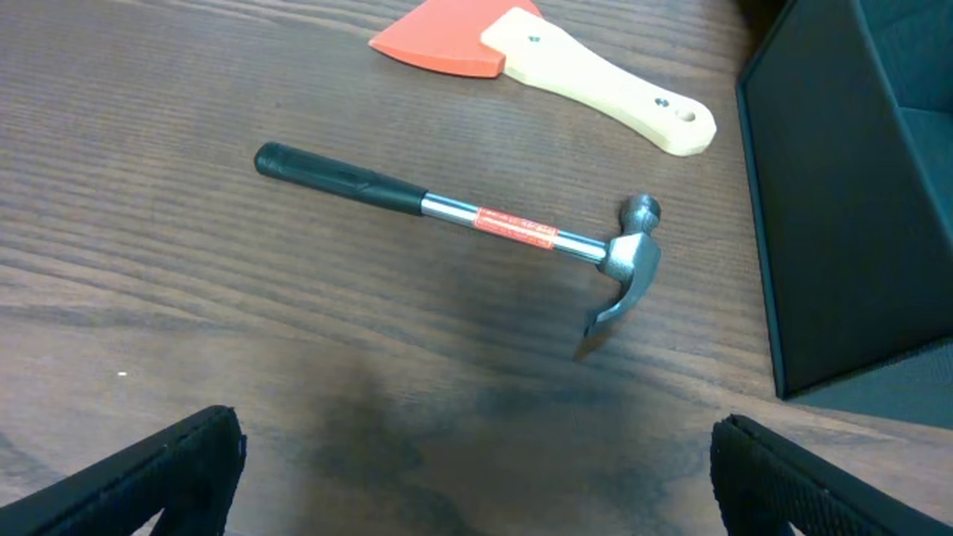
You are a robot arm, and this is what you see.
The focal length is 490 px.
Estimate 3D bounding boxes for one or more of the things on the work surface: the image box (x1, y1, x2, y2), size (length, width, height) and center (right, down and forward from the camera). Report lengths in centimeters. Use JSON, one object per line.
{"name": "claw hammer", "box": [255, 143, 661, 338], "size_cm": [18.0, 6.0, 1.5], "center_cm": [-1.4, -1.5, 20.6]}

